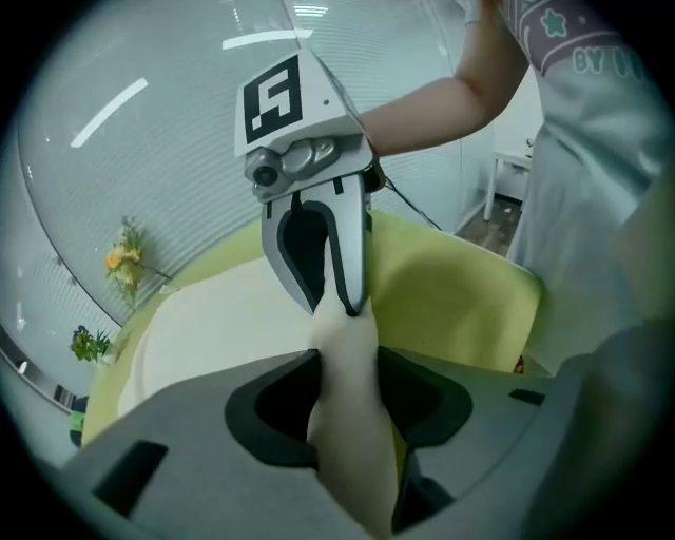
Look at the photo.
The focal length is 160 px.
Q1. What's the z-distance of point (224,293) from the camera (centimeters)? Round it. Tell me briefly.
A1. Roughly 21cm.

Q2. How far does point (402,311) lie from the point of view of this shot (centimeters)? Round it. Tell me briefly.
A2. 13cm or so.

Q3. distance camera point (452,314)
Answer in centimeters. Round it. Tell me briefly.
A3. It's about 12cm away.

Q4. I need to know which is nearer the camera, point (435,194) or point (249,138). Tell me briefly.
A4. Pretty sure it's point (249,138).

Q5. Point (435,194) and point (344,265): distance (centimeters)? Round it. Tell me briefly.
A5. That's roughly 113cm.

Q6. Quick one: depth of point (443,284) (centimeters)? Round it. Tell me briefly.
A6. Estimated at 14cm.

